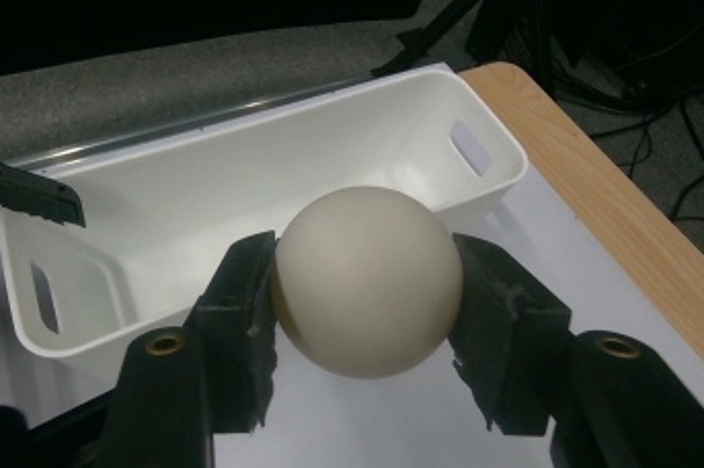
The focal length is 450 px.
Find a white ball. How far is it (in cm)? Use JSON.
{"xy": [368, 269], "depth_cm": 8.1}
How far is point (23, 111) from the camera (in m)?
1.17
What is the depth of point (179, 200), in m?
0.28
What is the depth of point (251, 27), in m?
1.19
